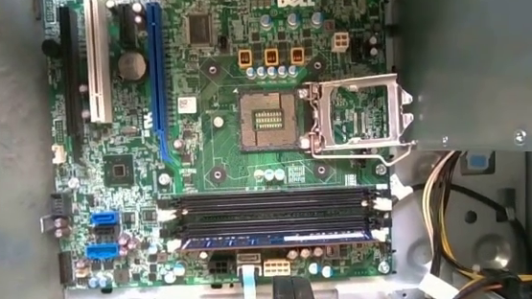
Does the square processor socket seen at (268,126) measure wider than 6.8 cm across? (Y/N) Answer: N.
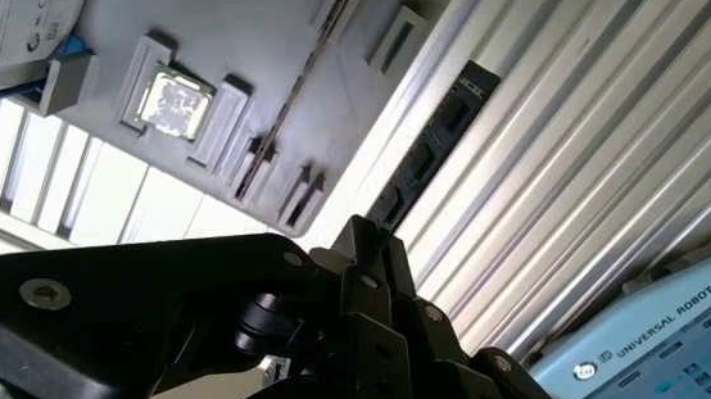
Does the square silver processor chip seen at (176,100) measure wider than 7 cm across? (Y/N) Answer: N.
